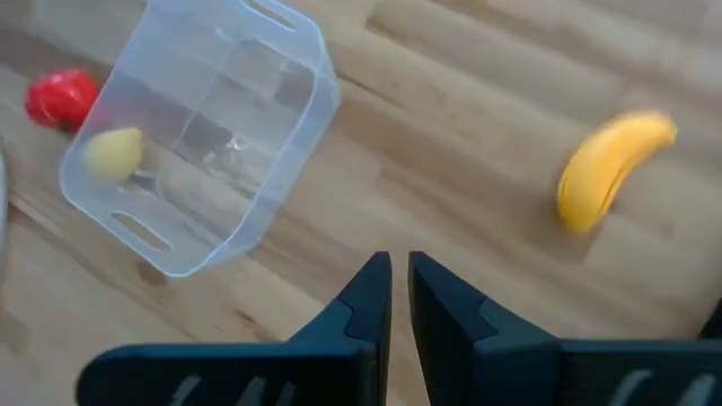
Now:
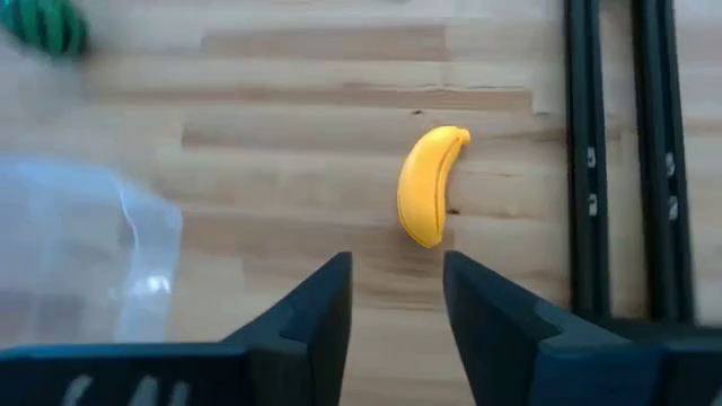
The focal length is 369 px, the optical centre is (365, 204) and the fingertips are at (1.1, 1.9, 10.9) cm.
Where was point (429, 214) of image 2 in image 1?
[596, 199]
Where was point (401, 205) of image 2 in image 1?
[567, 178]
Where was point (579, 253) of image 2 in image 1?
out of view
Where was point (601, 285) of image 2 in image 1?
out of view
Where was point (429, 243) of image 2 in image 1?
[579, 225]
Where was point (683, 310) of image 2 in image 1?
out of view
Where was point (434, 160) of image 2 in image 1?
[627, 152]
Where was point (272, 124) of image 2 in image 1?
[464, 40]
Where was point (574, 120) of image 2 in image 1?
out of view
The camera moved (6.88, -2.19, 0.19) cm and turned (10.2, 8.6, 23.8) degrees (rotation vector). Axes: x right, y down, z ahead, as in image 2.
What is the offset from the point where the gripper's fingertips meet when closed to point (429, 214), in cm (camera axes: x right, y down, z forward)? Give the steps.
Same point in image 1: (596, 199)
Lens distortion: small
With the camera's turn undone = (596, 199) rotated by (-10.2, -8.6, -23.8) degrees = (518, 186)
Parallax in x = 518 - 429 = 89 px
Pixels from centre = 518 - 365 = 153 px
Depth = (focal length · move right - pixels from centre · move ahead) / parallax = (369 · 6.88 - 153 · 0.19) / 89 = (2538.72 - 29.07) / 89 = 2509.65 / 89 = 28.2 cm
Right of the camera = (x - centre x) · depth / focal length = (429 - 365) · 28.2 / 369 = 4.9 cm
Down from the camera = (y - centre y) · depth / focal length = (214 - 204) · 28.2 / 369 = 0.8 cm
Offset = (right, down, depth) - fingertips = (4.9, 0.8, 28.2) - (1.1, 1.9, 10.9) = (3.8, -1.1, 17.3) cm
If I closed now, would that point be between the fingertips? no
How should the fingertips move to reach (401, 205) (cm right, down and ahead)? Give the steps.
Same point in image 1: (567, 178)
Lens distortion: small
With the camera's turn undone = (567, 178) rotated by (-10.2, -8.6, -23.8) degrees = (487, 179)
Parallax in x = 487 - 401 = 86 px
Pixels from centre = 487 - 365 = 122 px
Depth = (focal length · move right - pixels from centre · move ahead) / parallax = (369 · 6.88 - 122 · 0.19) / 86 = (2538.72 - 23.18) / 86 = 2515.54 / 86 = 29.3 cm
Right of the camera = (x - centre x) · depth / focal length = (401 - 365) · 29.3 / 369 = 2.9 cm
Down from the camera = (y - centre y) · depth / focal length = (205 - 204) · 29.3 / 369 = 0.1 cm
Offset = (right, down, depth) - fingertips = (2.9, 0.1, 29.3) - (1.1, 1.9, 10.9) = (1.8, -1.8, 18.4) cm
If I closed now, would that point be between the fingertips? no
